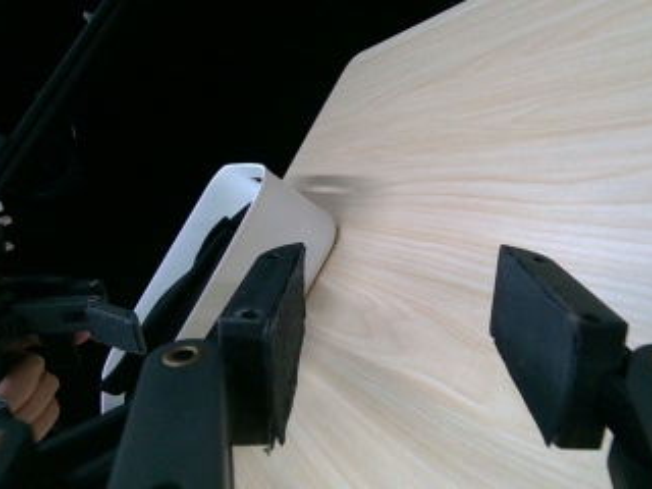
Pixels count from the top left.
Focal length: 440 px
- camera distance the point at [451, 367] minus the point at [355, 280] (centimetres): -12.2
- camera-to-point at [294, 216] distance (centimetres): 40.1
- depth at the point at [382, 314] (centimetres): 32.7
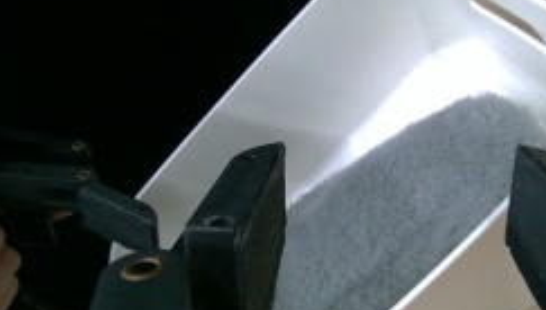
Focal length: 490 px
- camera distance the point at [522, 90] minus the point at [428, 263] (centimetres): 5.6
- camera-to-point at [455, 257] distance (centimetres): 14.8
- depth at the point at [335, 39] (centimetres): 31.3
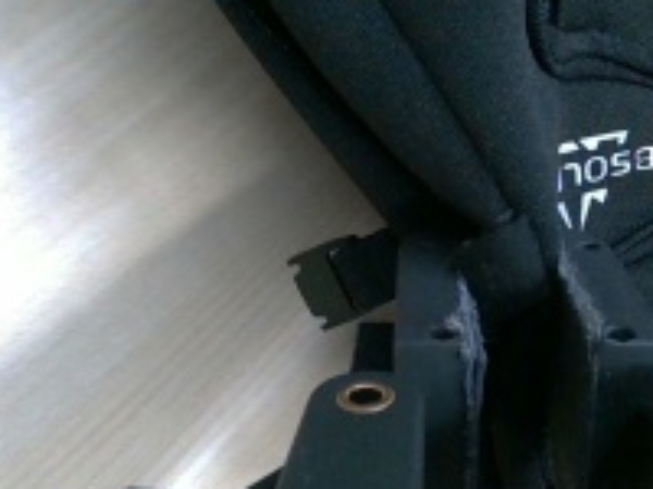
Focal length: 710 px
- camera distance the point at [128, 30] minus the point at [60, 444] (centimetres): 3.0
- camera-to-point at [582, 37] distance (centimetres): 11.8
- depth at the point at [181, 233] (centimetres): 15.2
